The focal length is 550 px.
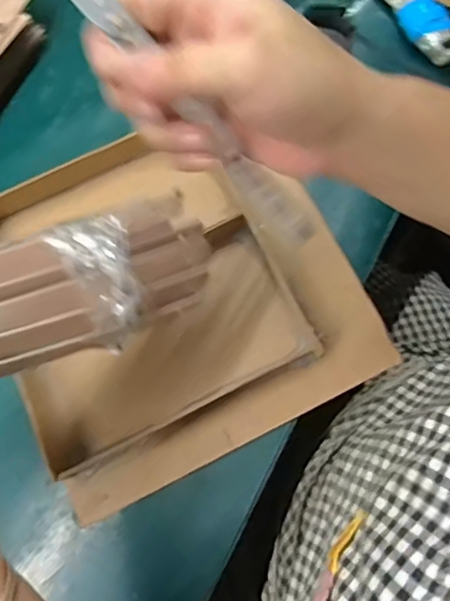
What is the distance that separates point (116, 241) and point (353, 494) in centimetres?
20.0

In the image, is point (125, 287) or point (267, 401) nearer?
point (125, 287)

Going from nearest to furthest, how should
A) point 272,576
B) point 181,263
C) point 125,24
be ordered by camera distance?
1. point 125,24
2. point 181,263
3. point 272,576

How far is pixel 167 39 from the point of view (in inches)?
9.00

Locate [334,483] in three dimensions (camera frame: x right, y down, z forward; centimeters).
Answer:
(7.3, 11.9, 37.9)

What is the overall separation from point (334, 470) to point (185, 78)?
28.3 cm

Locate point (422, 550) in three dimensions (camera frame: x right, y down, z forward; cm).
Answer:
(8.4, 10.4, 24.4)

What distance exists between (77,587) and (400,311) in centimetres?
35.1

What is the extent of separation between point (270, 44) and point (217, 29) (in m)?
0.029

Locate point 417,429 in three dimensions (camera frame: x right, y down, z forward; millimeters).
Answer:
(105, 69, 307)

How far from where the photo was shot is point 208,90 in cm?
20.7

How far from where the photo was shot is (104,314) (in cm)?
29.6

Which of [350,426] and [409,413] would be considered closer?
[409,413]

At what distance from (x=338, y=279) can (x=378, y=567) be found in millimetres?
212

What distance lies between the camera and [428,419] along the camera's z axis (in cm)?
30.1

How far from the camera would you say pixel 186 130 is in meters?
0.233

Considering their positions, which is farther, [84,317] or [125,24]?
[84,317]

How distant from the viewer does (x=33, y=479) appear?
41.8 cm

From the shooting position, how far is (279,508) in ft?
1.529

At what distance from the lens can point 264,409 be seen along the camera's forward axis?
0.411m

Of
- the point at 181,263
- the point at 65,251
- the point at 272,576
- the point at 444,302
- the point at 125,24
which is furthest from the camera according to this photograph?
the point at 444,302

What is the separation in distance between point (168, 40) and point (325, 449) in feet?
1.133

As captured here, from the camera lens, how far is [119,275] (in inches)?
11.52
